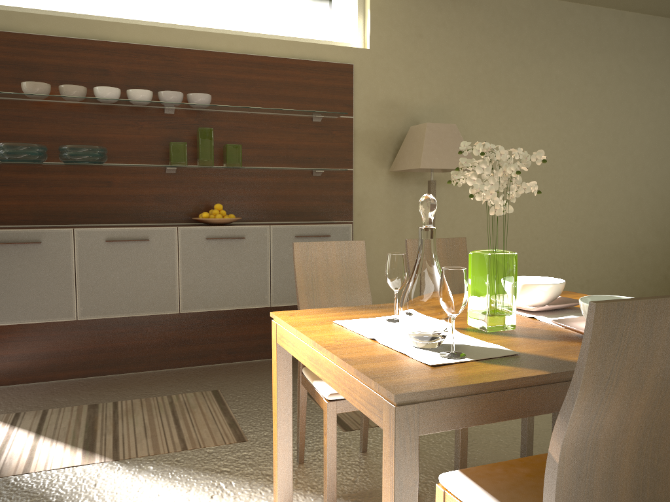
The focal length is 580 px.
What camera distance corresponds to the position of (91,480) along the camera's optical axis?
2506 millimetres

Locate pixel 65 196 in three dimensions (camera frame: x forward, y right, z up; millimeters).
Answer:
(3810, -1768, 359)

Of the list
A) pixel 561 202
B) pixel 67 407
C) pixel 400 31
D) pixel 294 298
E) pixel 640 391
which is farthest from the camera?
pixel 561 202

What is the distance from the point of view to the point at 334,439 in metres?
2.23

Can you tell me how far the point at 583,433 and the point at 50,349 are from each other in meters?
3.61

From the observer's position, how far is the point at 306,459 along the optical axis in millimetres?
2710

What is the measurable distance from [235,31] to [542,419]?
3336mm

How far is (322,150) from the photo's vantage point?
4440 millimetres

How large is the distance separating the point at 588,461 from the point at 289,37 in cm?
393

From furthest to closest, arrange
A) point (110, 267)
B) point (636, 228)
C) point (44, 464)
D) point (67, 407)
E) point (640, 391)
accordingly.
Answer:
point (636, 228)
point (110, 267)
point (67, 407)
point (44, 464)
point (640, 391)

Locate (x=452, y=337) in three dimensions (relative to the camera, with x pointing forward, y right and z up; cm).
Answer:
(152, 31, -23)

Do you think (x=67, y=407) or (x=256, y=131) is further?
(x=256, y=131)

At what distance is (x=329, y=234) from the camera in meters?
4.15

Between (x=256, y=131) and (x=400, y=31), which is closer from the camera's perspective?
(x=256, y=131)

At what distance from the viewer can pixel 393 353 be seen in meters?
1.57

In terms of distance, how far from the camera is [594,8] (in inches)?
211

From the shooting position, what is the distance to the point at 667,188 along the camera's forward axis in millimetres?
5874

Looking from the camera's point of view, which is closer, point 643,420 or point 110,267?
point 643,420

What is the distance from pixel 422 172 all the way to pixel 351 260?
7.59 feet

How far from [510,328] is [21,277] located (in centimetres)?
290

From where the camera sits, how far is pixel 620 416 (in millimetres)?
1182

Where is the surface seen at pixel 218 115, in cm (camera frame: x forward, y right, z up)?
(413, -83, 97)

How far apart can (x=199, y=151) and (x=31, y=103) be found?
1.08 m
